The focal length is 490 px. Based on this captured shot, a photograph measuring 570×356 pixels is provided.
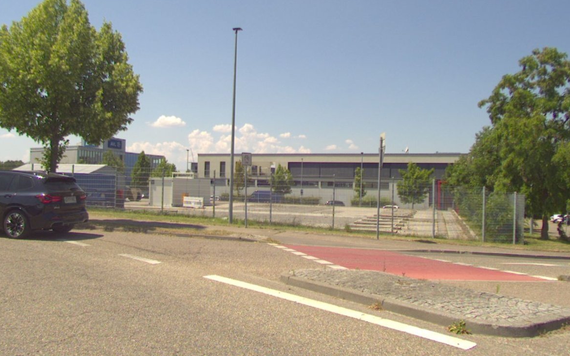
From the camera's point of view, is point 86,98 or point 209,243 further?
point 86,98

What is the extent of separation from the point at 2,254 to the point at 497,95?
23.6m

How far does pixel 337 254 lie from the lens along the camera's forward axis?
11.4m

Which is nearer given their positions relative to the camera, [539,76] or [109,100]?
[109,100]

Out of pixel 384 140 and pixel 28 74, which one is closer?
pixel 28 74

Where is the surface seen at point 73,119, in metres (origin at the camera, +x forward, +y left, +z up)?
(15.24, 6.92, 1.87)

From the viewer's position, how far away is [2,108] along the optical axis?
14.5 metres

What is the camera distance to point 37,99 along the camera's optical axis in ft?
48.0

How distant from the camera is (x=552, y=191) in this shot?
24.3 m

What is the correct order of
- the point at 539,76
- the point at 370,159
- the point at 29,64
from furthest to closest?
the point at 370,159, the point at 539,76, the point at 29,64

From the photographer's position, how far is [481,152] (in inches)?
1432

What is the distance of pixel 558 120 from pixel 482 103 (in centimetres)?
365

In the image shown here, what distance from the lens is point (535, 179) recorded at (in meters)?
24.5

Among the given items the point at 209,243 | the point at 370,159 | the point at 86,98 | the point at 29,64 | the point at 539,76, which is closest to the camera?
the point at 209,243

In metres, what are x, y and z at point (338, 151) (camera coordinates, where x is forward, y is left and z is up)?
(80.04, -8.42, 4.21)

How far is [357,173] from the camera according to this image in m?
76.3

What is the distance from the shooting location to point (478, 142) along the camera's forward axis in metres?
39.5

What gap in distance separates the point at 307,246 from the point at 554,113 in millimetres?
18408

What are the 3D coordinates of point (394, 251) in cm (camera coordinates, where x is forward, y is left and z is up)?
(1348, -291, -191)

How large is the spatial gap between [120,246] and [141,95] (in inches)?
284

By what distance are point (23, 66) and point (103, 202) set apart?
566 centimetres

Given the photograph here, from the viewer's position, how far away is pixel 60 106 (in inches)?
597

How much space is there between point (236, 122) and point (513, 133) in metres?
12.7
